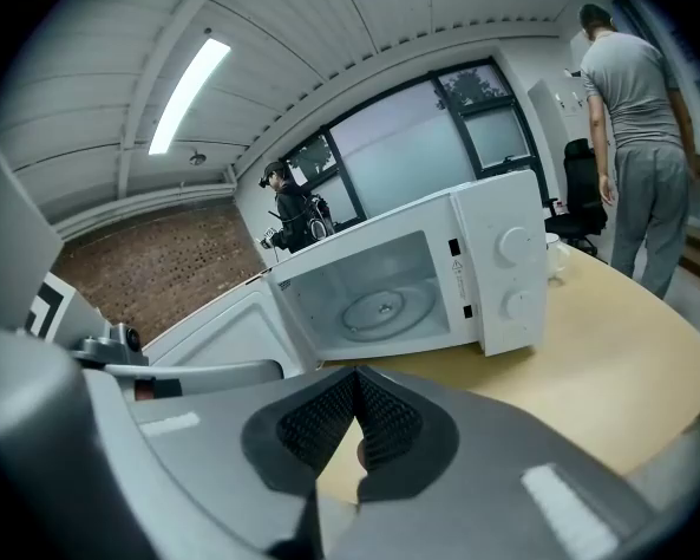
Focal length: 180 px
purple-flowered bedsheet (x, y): Purple-flowered bedsheet not found
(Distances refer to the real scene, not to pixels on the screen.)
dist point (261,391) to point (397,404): 6.0 cm
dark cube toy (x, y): Not in frame
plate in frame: YES
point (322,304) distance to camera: 46.9 cm
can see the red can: NO
